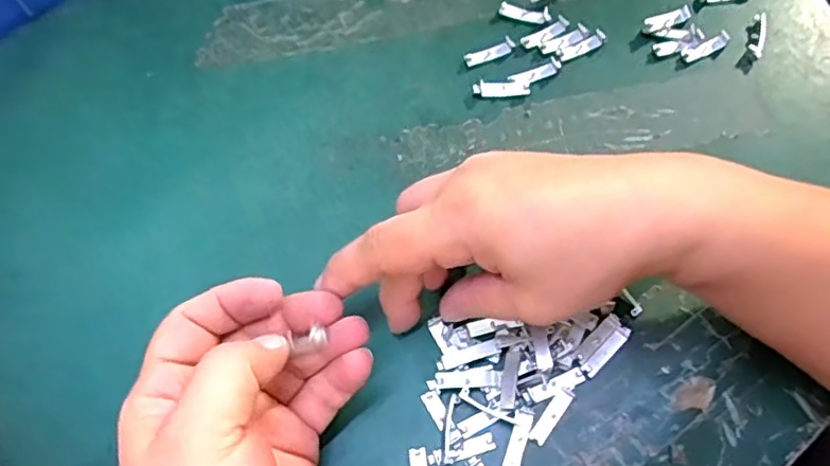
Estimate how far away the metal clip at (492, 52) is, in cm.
34.7
